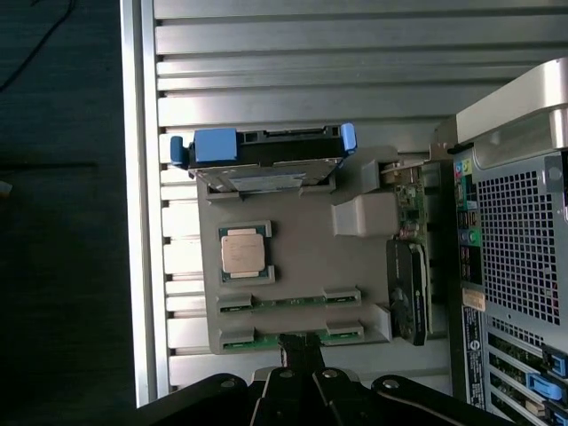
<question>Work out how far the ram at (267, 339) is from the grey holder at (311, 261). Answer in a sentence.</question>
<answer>The distance separating the ram at (267, 339) and the grey holder at (311, 261) is roughly 9.2 centimetres.</answer>
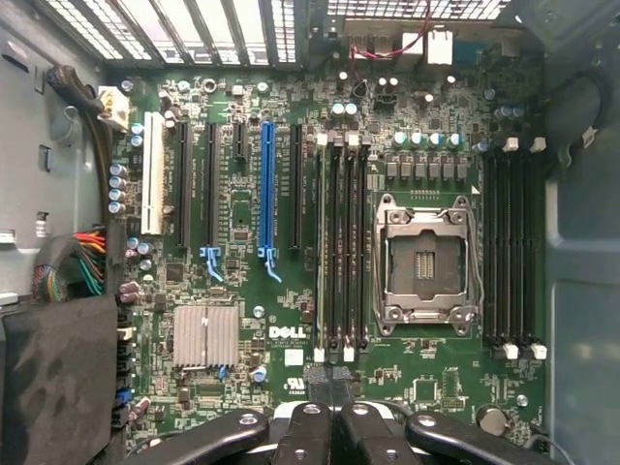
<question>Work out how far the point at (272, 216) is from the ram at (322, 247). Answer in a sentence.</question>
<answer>The distance separating the point at (272, 216) and the ram at (322, 247) is roughly 4.2 centimetres.</answer>
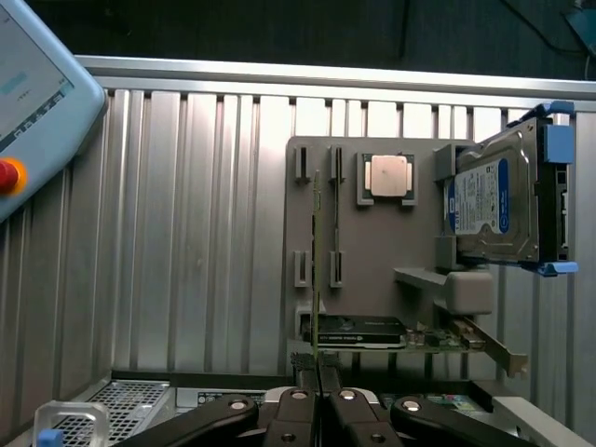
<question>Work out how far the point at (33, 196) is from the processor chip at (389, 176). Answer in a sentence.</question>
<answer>The distance separating the point at (33, 196) and the processor chip at (389, 176) is roughly 37.9 centimetres.</answer>
